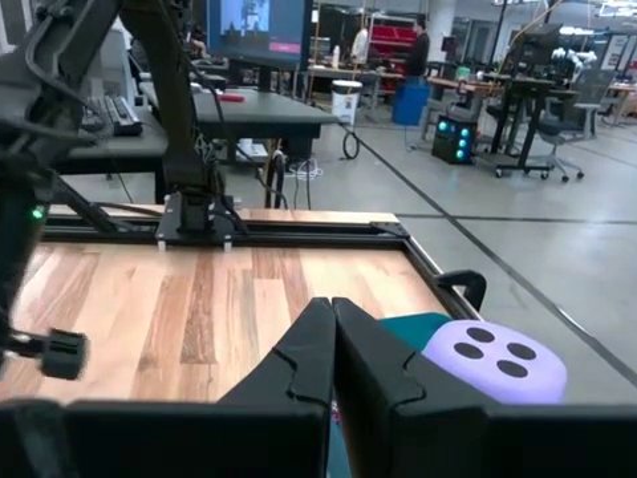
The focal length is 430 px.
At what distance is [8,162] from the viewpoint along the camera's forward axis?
27.3cm

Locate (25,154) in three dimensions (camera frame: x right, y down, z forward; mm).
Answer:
(-200, -58, 280)

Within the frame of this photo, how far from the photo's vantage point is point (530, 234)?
324.5 cm

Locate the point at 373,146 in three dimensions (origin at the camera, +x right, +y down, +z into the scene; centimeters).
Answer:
(64.9, -109.9, 519.3)

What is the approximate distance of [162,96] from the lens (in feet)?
1.819

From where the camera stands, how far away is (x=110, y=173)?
97.4cm

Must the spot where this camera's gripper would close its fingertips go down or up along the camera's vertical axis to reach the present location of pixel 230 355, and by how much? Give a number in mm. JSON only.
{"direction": "down", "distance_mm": 113}

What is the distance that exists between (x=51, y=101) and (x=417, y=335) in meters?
0.408

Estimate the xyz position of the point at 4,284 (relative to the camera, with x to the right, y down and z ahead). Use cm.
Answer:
(-22.7, 3.3, 29.5)

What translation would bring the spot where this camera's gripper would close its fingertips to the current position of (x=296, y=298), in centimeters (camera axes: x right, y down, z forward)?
(-3.5, 6.4, 49.7)

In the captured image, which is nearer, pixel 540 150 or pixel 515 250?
pixel 515 250

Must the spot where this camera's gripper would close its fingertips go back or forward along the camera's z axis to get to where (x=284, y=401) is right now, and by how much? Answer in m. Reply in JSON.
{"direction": "back", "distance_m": 0.052}

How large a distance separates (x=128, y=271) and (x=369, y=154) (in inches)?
176.16

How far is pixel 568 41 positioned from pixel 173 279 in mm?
5438

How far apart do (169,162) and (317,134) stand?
2.061ft

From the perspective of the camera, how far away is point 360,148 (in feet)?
16.451

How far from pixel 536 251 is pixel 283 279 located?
2.784 metres

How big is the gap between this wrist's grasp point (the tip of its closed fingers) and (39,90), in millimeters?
306

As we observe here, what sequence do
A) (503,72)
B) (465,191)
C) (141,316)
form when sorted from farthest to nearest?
(503,72) → (465,191) → (141,316)

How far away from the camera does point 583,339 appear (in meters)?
2.106

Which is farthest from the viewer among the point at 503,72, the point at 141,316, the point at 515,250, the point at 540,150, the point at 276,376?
the point at 540,150

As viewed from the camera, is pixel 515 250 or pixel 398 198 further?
pixel 398 198

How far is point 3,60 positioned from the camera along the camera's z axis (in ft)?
1.013

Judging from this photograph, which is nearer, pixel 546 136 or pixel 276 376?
pixel 276 376

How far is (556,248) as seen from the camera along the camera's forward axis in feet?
10.062

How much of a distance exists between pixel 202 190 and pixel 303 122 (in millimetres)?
547

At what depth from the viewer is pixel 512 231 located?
326.1 cm
